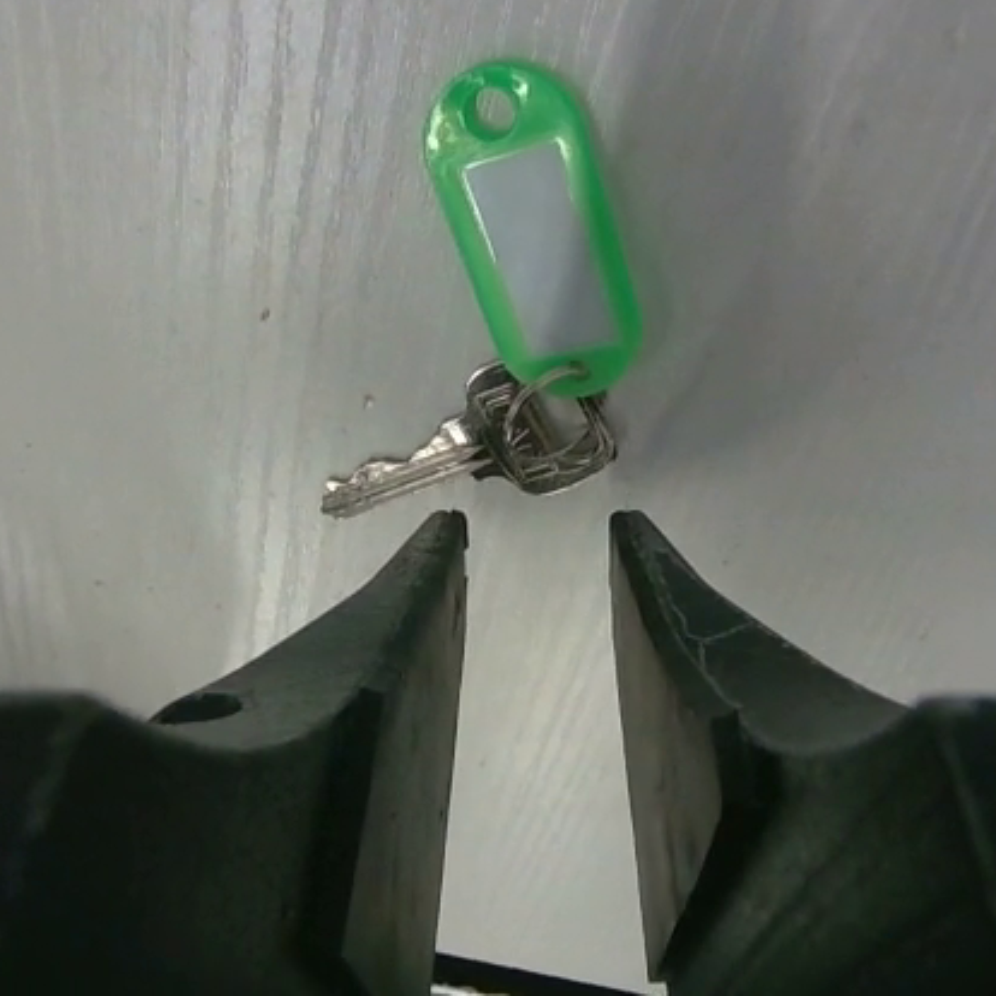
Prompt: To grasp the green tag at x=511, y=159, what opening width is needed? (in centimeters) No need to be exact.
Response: roughly 2 cm

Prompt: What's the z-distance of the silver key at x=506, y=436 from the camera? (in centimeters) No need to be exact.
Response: Roughly 15 cm.

